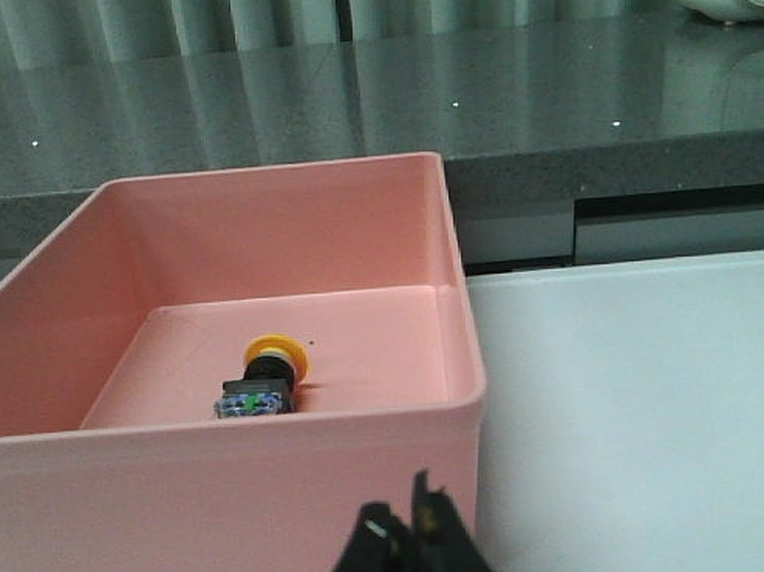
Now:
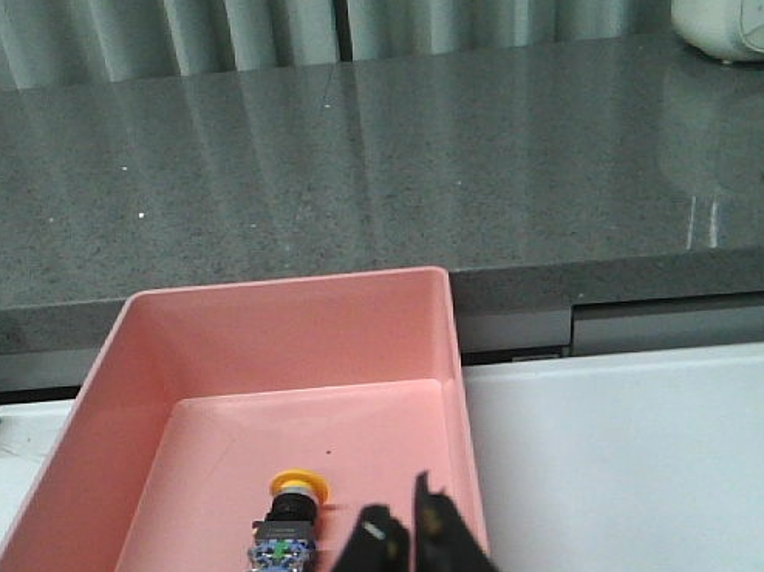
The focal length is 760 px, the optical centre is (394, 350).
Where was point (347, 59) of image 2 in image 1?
[347, 40]
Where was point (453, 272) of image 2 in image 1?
[448, 161]
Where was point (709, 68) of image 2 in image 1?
[710, 32]
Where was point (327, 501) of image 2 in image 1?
[306, 379]
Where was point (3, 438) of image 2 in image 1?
out of view
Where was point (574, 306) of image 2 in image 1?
[577, 203]
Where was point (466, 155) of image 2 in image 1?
[463, 89]
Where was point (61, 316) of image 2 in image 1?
[31, 208]
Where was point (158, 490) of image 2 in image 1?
[124, 377]
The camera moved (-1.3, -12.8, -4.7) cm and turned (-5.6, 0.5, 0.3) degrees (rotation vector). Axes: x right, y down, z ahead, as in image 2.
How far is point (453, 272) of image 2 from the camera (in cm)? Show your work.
In image 1: (448, 161)
Lens distortion: small
Without the rotation = (448, 161) rotated by (5.6, -0.5, -0.3) degrees = (442, 80)
Shift in y = 80 - 272 = -192 px
Pixels from centre = 80 - 350 = -270 px
Depth = (focal length * move down - pixels from centre * move ahead) / shift = (760 * (-12.8) - (-270) * (-4.7)) / (-192) = (-9728 - 1269) / (-192) = -10997 / (-192) = 57.3 cm
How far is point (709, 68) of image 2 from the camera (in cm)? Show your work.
In image 1: (710, 32)
Lens distortion: small
Without the rotation = (710, 32) rotated by (5.6, -0.5, -0.3) degrees = (715, -60)
Shift in y = -60 - 68 = -128 px
Pixels from centre = -60 - 350 = -410 px
Depth = (focal length * move down - pixels from centre * move ahead) / shift = (760 * (-12.8) - (-410) * (-4.7)) / (-128) = (-9728 - 1927) / (-128) = -11655 / (-128) = 91.1 cm
